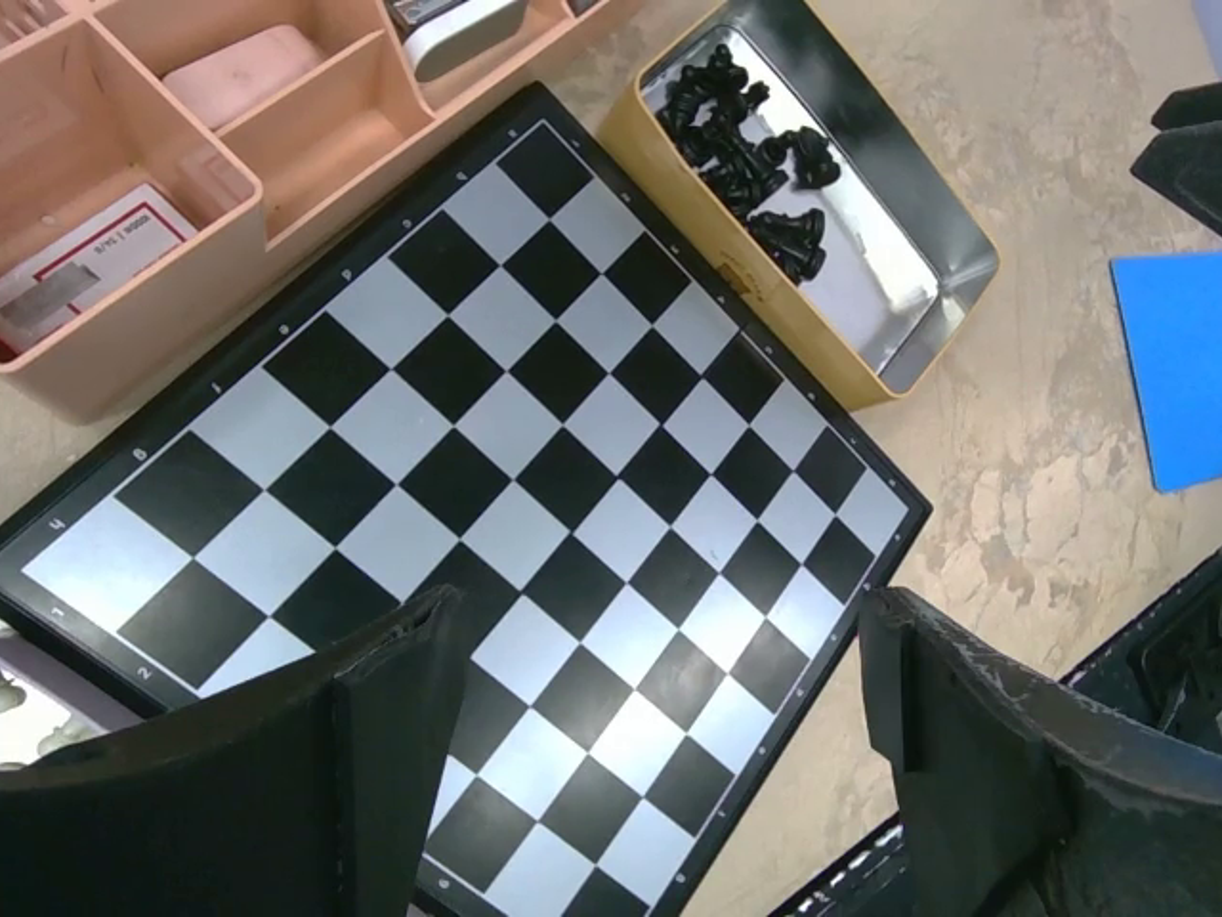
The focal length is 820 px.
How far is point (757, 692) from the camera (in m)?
0.372
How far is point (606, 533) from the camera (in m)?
0.348
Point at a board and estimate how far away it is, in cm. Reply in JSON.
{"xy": [506, 415], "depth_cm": 33.3}
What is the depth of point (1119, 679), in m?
0.506
